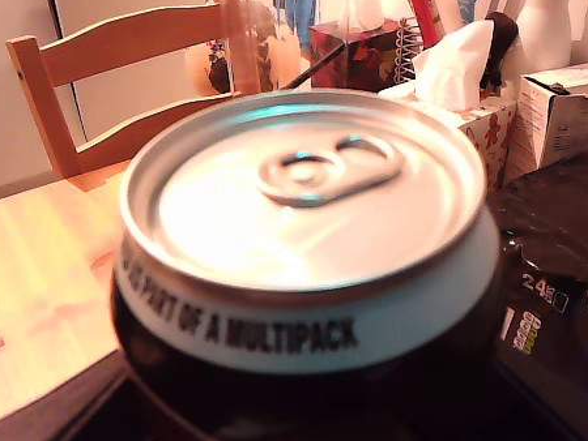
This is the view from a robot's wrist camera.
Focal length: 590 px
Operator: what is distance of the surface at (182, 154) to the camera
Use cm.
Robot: Along the camera's viewing axis, the surface at (182, 154) is 9.7 cm out.
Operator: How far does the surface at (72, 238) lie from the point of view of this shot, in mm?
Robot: From the lens, the surface at (72, 238) is about 665 mm away.
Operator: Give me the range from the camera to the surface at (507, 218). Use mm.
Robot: The z-distance from the camera to the surface at (507, 218) is 453 mm.
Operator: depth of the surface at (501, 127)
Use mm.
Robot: Looking through the camera, the surface at (501, 127) is about 613 mm away.
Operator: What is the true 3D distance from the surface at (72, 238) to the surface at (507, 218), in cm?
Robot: Taking depth into account, the surface at (72, 238) and the surface at (507, 218) are 46.3 cm apart.
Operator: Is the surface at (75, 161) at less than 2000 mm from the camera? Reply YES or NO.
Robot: YES
